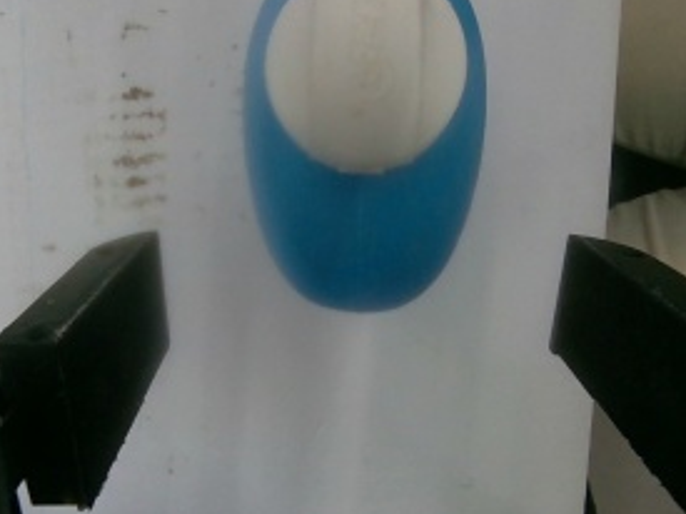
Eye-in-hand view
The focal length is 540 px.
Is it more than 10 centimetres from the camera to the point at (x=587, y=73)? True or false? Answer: True.
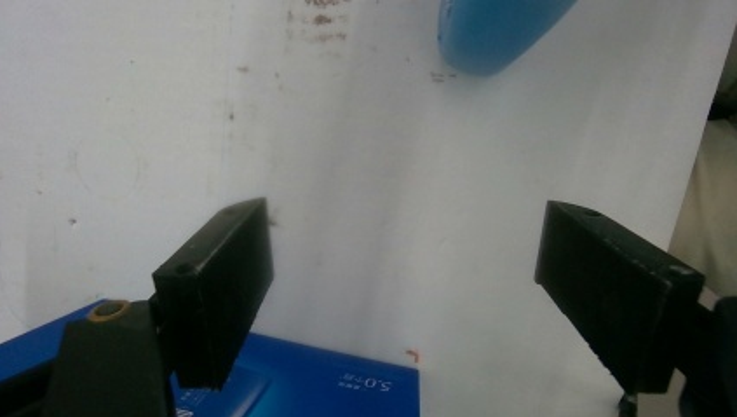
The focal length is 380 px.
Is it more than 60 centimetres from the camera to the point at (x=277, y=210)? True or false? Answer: False.
